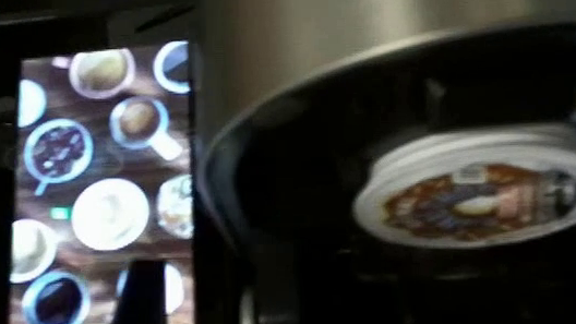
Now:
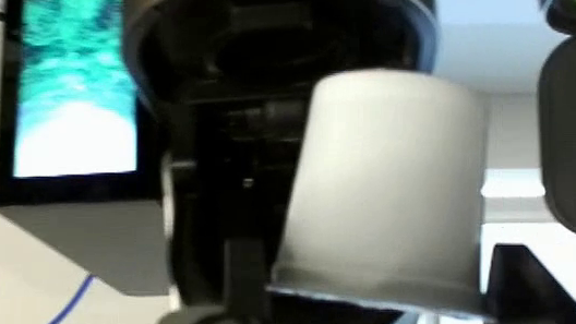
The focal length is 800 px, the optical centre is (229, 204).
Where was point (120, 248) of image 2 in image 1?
out of view
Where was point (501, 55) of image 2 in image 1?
hidden
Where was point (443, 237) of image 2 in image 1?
moved
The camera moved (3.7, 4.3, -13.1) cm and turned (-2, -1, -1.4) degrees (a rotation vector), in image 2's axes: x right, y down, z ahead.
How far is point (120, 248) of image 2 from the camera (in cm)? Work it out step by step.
Same point in image 1: out of view, so can't triangulate
Depth by eye ≈ 44.1 cm
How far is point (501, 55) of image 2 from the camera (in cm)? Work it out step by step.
Same point in image 1: hidden, so can't triangulate
Depth by eye ≈ 90.9 cm
